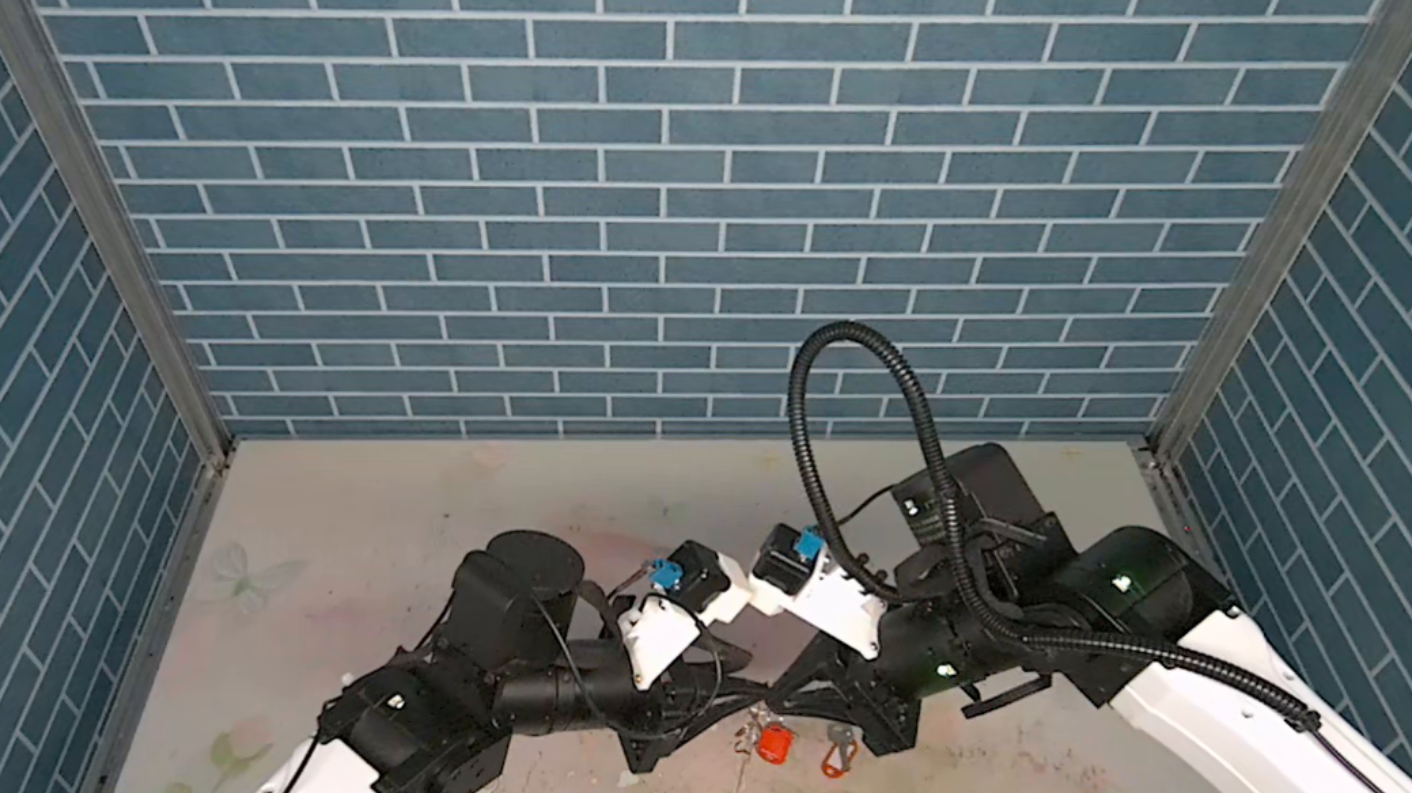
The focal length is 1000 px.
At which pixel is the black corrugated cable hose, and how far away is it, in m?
(1036, 640), 0.503 m
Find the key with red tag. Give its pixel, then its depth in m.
(837, 762), 0.957 m
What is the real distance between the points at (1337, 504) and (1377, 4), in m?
0.45
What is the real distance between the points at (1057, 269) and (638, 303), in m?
0.46
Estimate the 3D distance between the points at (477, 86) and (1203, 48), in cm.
66.0
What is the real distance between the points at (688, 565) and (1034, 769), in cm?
55.1
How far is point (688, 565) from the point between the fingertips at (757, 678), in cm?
14.0
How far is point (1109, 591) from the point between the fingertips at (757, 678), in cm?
25.9
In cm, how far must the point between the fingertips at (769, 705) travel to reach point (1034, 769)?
40.6
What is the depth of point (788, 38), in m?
0.89
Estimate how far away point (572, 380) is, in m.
1.20
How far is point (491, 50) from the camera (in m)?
0.90
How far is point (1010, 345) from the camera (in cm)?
116.1
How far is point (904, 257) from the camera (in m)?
1.07
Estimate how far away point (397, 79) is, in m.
0.92
